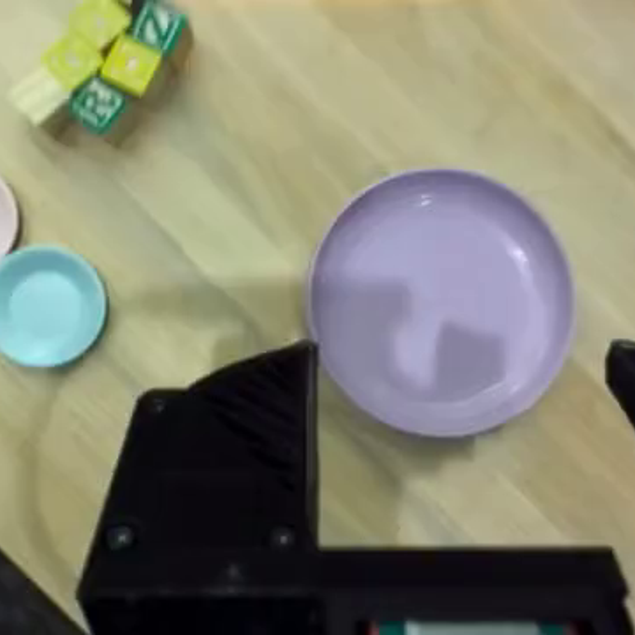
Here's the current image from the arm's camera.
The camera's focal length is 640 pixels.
### what is distance of the lavender plate near column 438, row 284 to the camera
Use metres.
0.450

### For the lavender plate near column 438, row 284, is its width over 0.1 m? (yes/no)
Yes.

